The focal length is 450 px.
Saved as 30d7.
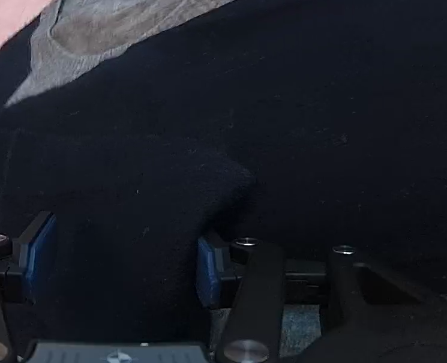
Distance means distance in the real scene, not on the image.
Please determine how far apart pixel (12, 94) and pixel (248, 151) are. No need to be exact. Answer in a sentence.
The distance separating pixel (12, 94) and pixel (248, 151) is roughly 220 mm.

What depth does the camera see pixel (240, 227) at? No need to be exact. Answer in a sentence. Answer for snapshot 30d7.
As far as I can tell, pixel (240, 227) is 136 mm from the camera.

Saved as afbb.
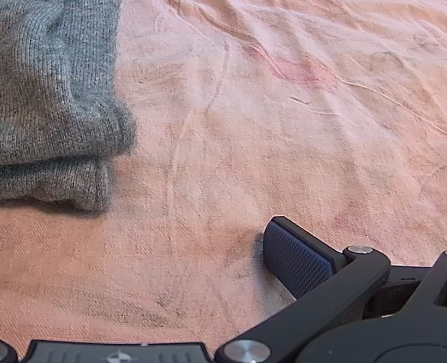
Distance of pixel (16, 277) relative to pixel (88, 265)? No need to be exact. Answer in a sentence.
The distance from pixel (88, 265) to pixel (16, 277) is 23 mm.

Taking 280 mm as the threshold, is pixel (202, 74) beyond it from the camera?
No

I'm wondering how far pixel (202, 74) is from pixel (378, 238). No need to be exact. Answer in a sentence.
The distance separating pixel (378, 238) and pixel (202, 74) is roughly 112 mm.

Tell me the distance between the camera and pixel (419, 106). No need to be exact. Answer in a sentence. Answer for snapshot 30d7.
The camera's distance to pixel (419, 106) comes out to 116 mm.

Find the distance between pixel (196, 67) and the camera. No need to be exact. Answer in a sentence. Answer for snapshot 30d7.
The camera sees pixel (196, 67) at a depth of 181 mm.

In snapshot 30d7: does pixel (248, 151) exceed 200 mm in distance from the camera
No

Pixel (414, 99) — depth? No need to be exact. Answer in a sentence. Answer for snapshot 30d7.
The camera's distance to pixel (414, 99) comes out to 118 mm.

